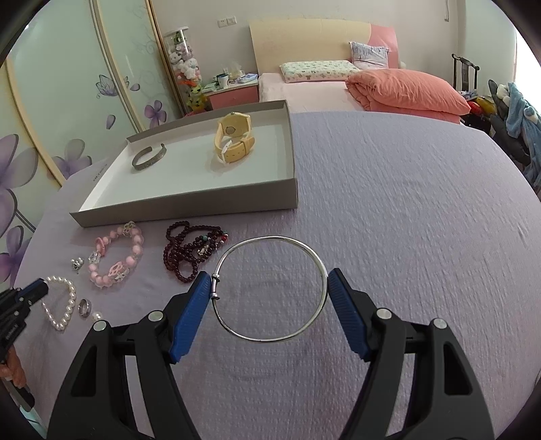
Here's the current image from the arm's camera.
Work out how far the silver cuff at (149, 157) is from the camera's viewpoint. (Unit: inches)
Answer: 12.2 inches
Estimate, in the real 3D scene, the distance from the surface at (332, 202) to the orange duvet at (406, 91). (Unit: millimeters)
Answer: 1053 millimeters
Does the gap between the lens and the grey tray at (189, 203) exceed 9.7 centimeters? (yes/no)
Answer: Yes
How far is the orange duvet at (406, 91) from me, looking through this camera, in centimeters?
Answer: 73.9 centimeters
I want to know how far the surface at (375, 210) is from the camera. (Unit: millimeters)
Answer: 176 millimeters
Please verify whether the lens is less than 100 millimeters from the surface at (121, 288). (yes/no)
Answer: No
